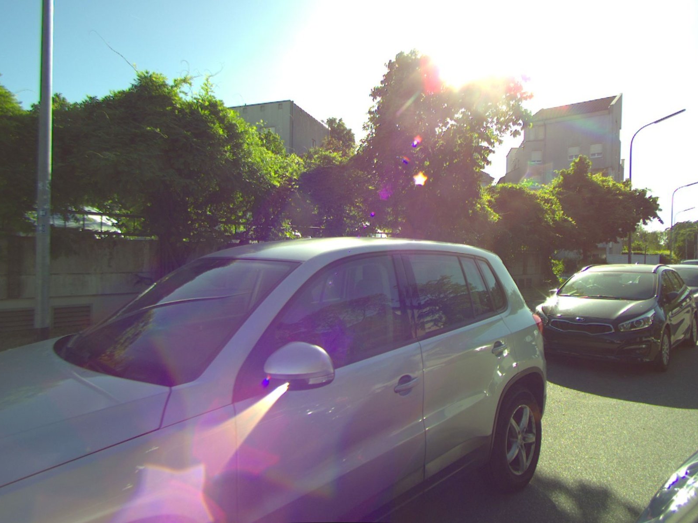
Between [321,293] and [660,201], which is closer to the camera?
[321,293]

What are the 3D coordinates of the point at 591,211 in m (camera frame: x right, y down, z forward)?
(11.78, -2.35, 21.29)

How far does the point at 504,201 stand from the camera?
59.7 ft

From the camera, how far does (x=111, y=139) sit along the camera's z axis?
6783 mm

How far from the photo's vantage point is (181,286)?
255 cm

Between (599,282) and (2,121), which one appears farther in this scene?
(599,282)

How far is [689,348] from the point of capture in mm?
7548

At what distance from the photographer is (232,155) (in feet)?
27.5

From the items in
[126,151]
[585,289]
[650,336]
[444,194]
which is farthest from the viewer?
[444,194]

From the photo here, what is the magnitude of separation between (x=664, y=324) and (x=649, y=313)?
211 mm

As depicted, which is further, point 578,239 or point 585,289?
point 578,239

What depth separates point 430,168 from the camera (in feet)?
41.8

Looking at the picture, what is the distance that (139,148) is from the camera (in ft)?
23.2

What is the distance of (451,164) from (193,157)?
7.69 metres

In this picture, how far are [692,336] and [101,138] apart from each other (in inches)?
422

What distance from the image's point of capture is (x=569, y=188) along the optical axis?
887 inches

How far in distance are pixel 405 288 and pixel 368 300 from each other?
569mm

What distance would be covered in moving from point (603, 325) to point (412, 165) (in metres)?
7.73

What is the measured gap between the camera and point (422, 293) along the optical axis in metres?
3.32

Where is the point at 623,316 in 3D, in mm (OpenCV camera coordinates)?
(3739, 719, 5989)

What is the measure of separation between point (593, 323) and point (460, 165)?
6676mm

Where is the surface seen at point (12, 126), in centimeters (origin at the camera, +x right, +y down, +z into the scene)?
(-486, -188, 613)

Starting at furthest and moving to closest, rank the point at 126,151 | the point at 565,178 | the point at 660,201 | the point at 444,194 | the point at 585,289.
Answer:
1. the point at 565,178
2. the point at 660,201
3. the point at 444,194
4. the point at 585,289
5. the point at 126,151
